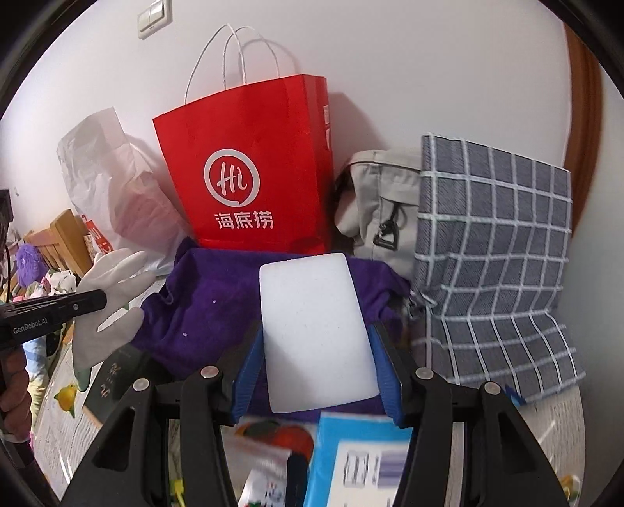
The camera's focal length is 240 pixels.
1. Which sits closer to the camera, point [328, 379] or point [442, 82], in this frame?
Point [328, 379].
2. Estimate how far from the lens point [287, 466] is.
Approximately 16.7 cm.
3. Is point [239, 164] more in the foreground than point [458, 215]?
No.
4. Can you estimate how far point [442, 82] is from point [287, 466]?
Approximately 52.0 cm.
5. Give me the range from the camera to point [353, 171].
Approximately 28.4 cm.
